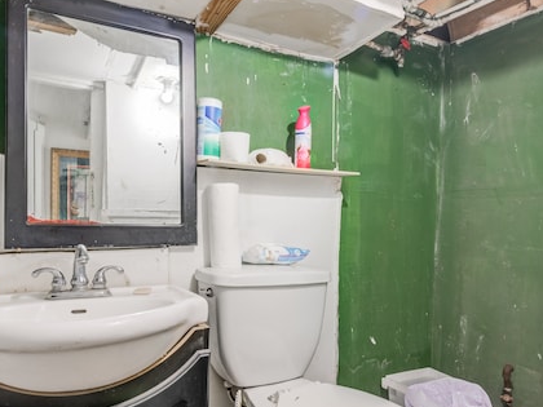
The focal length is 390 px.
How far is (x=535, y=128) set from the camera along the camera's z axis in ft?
5.37

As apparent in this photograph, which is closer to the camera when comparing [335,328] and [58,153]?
[58,153]

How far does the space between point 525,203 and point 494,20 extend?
78 cm

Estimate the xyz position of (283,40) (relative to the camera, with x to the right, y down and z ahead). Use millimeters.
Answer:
(39, -601, 1487)

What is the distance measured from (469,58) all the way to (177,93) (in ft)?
4.44

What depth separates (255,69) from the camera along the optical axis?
1482 mm

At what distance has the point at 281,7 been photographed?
1275 millimetres

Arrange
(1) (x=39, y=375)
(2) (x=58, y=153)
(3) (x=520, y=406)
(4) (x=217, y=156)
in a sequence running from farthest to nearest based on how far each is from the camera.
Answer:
(3) (x=520, y=406) → (4) (x=217, y=156) → (2) (x=58, y=153) → (1) (x=39, y=375)

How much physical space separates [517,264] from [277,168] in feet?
3.47

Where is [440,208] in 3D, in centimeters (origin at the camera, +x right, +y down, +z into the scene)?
(79, 3, 194)

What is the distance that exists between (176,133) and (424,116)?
122 centimetres

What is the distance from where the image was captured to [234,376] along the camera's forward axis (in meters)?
1.19

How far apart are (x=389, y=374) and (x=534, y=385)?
0.52 metres

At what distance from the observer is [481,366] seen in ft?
5.68

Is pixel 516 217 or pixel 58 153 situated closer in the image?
pixel 58 153

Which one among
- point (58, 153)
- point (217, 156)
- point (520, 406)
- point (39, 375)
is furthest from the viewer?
point (520, 406)

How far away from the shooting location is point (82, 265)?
3.37ft

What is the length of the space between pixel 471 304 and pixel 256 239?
1032 mm

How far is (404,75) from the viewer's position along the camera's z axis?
185 cm

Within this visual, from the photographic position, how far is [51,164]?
42.6 inches

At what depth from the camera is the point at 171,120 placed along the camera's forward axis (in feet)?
4.16

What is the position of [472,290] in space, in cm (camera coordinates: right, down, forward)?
(87, 38, 179)

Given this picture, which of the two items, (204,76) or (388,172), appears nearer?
(204,76)
